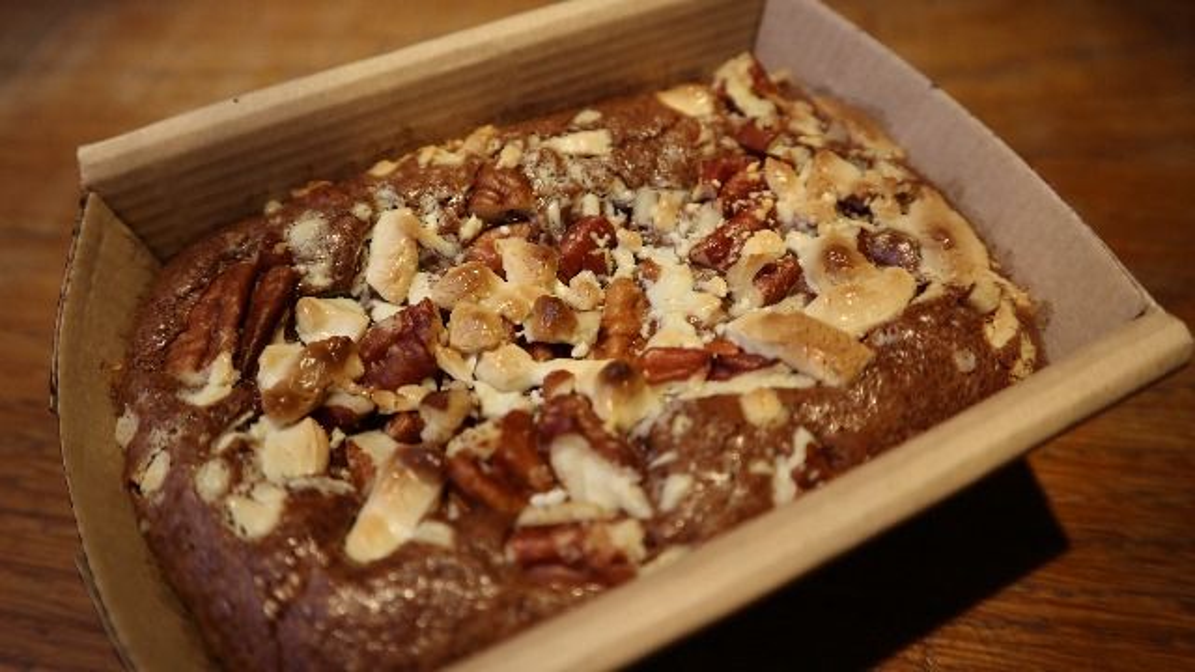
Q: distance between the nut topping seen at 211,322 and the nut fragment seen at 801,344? 9.4 centimeters
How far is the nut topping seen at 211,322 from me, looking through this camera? 22.2 centimeters
